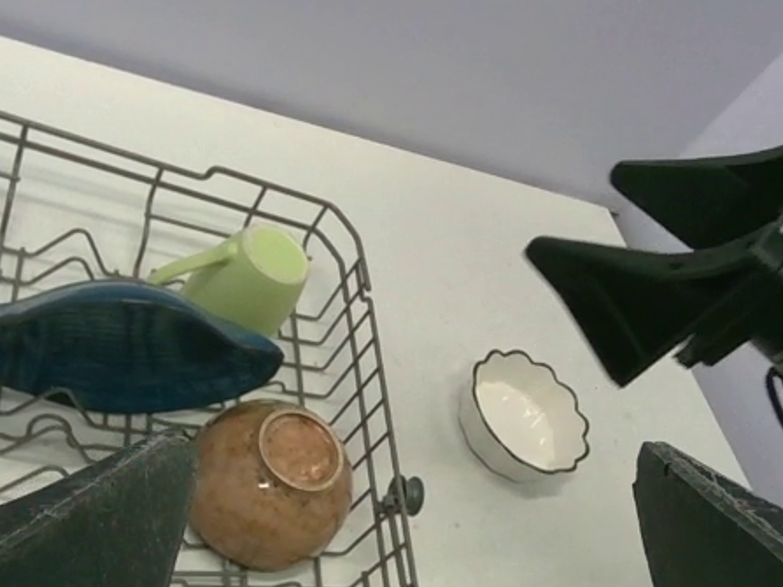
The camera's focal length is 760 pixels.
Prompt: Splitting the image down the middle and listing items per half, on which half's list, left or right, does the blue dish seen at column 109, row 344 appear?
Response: left

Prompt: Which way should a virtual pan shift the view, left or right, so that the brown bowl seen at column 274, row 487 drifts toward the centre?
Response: left

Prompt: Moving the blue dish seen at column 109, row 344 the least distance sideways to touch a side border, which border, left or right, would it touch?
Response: left

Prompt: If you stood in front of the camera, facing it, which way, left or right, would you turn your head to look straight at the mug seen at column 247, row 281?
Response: right

